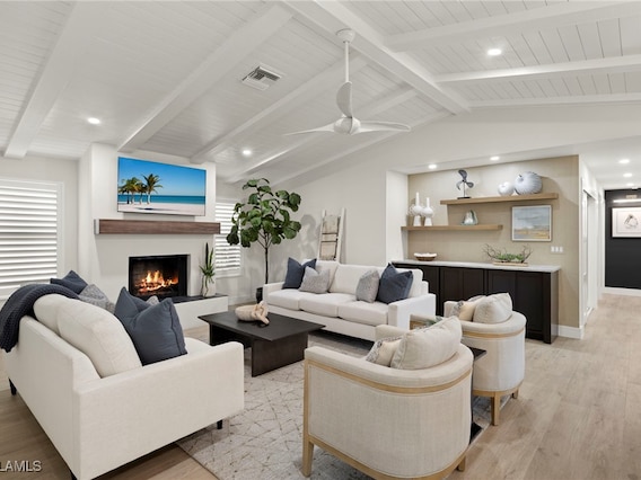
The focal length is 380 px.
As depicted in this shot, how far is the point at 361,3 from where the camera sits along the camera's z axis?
10.0 ft

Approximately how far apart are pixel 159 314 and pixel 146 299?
12.5 feet

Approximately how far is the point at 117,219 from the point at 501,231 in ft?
18.4

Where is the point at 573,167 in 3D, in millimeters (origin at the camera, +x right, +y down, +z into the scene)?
(3440, -986, 5103)

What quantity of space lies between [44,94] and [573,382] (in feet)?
18.3

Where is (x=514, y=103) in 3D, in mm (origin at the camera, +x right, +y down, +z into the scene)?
(2492, -1763, 4850)

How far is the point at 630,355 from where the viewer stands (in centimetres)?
425

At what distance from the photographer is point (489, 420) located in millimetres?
2756

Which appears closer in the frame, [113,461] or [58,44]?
[113,461]

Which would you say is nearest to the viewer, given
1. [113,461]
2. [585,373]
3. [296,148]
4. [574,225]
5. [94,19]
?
[113,461]

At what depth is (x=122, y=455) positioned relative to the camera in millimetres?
2018

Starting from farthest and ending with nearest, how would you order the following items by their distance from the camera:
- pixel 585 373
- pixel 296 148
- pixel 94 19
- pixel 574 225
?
pixel 296 148 → pixel 574 225 → pixel 585 373 → pixel 94 19

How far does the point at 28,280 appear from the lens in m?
4.98

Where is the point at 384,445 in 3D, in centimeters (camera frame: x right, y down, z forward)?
(30, 97, 179)

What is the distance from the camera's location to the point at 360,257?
6707 millimetres

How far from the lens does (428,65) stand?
4.10m

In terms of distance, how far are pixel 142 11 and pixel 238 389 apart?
284 cm

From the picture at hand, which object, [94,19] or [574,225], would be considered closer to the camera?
[94,19]

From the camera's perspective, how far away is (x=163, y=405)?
2167mm

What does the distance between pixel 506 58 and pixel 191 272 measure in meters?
5.16

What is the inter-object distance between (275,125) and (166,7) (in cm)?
253

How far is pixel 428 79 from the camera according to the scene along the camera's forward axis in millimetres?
4279
